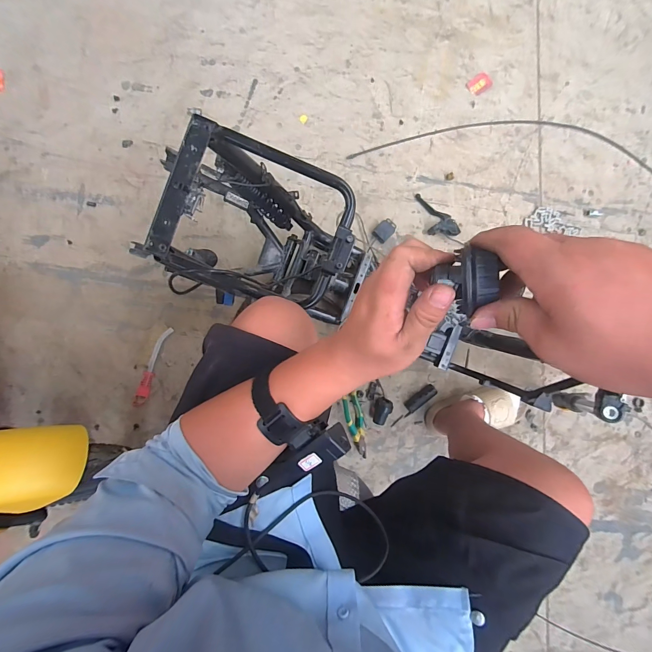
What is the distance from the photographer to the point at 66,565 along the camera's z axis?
0.205 metres

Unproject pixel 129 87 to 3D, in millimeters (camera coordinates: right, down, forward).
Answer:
(-580, -703, 958)

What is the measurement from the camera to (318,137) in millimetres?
968

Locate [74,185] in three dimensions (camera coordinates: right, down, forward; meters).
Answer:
(-0.720, -0.401, 0.932)

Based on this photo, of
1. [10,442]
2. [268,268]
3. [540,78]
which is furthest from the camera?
[540,78]

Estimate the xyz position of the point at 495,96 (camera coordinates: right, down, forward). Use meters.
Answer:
(0.515, -0.700, 0.992)

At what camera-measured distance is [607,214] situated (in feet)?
3.278

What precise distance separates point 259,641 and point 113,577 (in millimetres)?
108

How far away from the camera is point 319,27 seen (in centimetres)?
98.9

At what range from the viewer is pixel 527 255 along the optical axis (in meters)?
0.193

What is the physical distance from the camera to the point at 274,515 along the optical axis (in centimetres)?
39.4

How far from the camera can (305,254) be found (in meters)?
0.803

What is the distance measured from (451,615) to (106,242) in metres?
1.091

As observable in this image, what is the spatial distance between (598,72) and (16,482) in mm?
1791

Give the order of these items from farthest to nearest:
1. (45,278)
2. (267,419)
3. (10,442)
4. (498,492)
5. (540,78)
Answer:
(540,78)
(45,278)
(10,442)
(498,492)
(267,419)

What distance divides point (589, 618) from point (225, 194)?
149.6 cm

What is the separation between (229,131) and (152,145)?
25.32 inches

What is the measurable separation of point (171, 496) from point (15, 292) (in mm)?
966

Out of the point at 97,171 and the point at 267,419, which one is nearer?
the point at 267,419

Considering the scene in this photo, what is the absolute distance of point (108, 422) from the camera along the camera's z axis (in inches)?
35.21

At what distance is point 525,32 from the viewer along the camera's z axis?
100.4cm

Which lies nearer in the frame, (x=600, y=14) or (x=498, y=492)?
(x=498, y=492)

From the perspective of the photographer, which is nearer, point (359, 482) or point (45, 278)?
point (359, 482)
